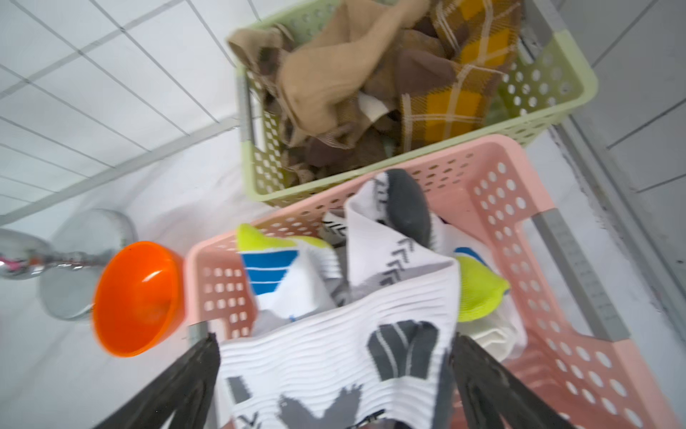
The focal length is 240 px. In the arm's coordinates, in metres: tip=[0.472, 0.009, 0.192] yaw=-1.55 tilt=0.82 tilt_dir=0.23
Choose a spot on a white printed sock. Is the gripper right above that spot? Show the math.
White printed sock: at (333, 367)
Spot straight below the gripper: (359, 330)
Offset right in the picture ≈ -0.022 m
Offset up in the picture ≈ -0.025 m
Picture right, in the arm's axes = (cos(yaw), sin(yaw)) = (cos(-1.55), sin(-1.55)) = (0.021, -1.000)
Picture up, in the arm's axes = (-sin(yaw), cos(yaw)) = (1.000, 0.021)
Move = offset right × picture right + offset up × picture up = -0.022 × (0.021, -1.000) + (-0.025) × (1.000, 0.021) = (-0.025, 0.021) m
Goal = tip + move = (0.472, 0.009) + (-0.025, 0.021) = (0.447, 0.030) m
Distance to move = √((-0.025)² + 0.021²) = 0.033 m
Lined up (within 0.02 m)? 0.033 ≥ 0.02, so no
